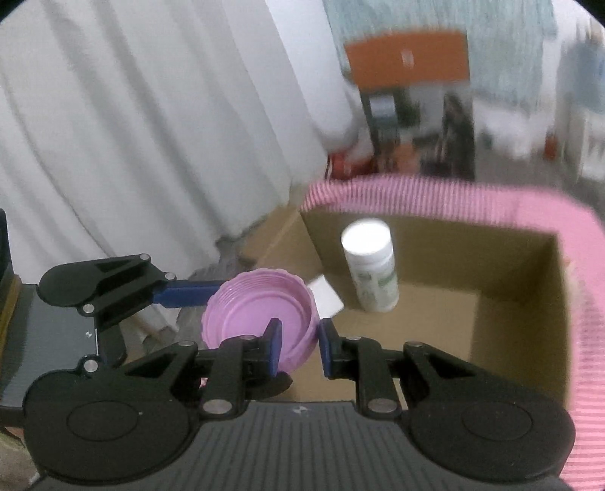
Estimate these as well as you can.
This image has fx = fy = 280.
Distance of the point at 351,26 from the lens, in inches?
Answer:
About 44.5 in.
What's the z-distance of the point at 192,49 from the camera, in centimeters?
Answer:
88.1 cm.
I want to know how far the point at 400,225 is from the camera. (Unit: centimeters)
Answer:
I'd estimate 26.0 cm.
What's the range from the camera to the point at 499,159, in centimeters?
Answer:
109.9 cm from the camera.
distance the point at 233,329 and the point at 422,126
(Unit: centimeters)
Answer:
Around 100.1 cm, point to point.
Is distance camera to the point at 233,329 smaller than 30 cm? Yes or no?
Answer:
yes
